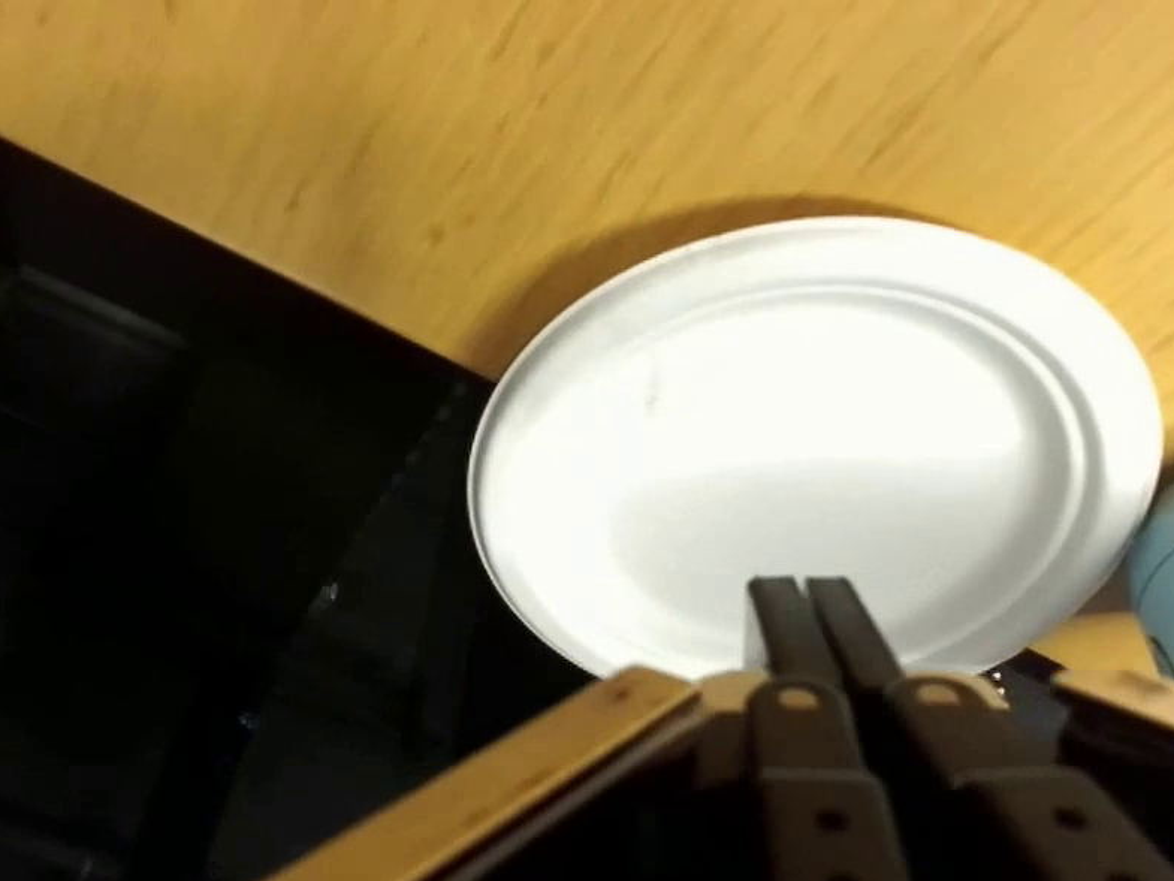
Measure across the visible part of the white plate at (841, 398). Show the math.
Actual size ~ 16.3 cm
Opposite edges: (473, 451), (1161, 440)
Size in the image = sqrt((1161 - 473)**2 + (451 - 440)**2) = 688 px
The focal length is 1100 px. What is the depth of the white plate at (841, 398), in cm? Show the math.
Depth = focal length * actual size / size in the image = 1100 * 16.3 / 688 = 26.1 cm
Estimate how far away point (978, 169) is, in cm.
22.4
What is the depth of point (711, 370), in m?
0.259
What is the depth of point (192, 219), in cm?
24.3
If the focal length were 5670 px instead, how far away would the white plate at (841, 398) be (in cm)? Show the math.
Depth = focal length * actual size / size in the image = 5670 * 16.3 / 688 = 134.3 cm
